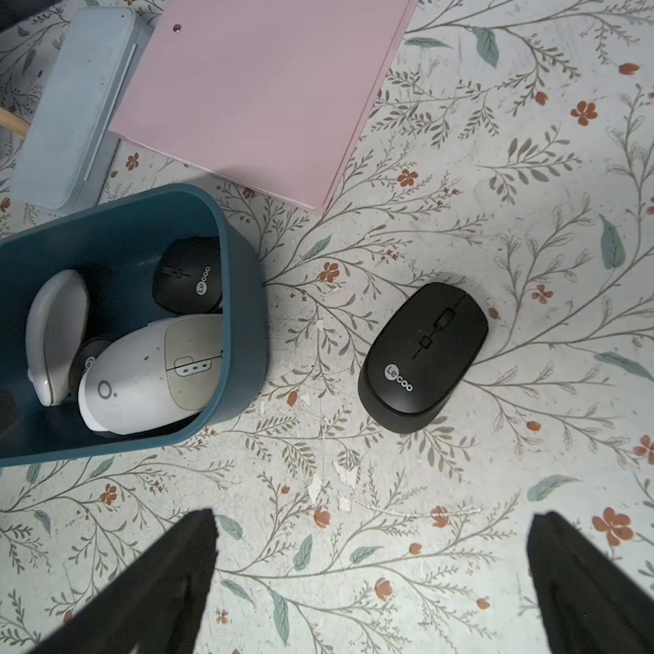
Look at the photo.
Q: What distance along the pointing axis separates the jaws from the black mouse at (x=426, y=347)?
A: 5.4 inches
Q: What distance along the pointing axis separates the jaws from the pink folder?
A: 12.4 inches
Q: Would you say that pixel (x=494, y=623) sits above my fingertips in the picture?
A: no
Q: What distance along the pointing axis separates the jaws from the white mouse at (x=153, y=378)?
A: 5.1 inches
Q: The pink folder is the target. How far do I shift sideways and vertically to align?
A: 4.5 inches to the left / 4.4 inches up
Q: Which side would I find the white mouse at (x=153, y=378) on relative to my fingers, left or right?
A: left
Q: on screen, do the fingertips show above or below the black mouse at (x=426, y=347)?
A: below
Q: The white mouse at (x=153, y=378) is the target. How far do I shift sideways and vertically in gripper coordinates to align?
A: 5.6 inches to the left / 1.9 inches down
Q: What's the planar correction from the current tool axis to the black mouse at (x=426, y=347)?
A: 1.2 inches to the right / 1.1 inches down
